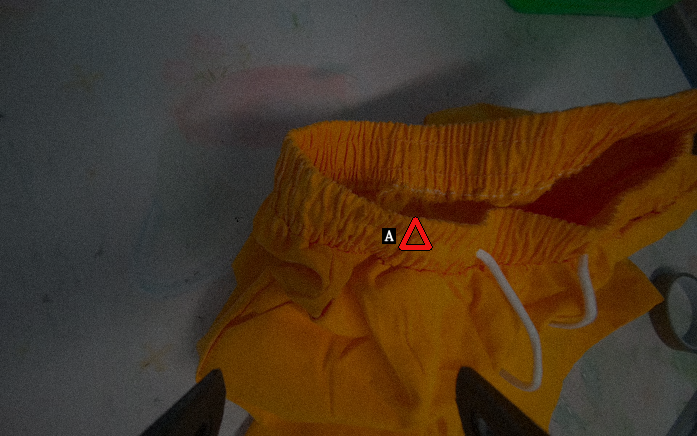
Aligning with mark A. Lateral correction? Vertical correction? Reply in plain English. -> That's 1.7 inches to the right and 1.1 inches up.
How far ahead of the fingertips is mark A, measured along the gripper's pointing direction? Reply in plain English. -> I'd say 2.3 inches.
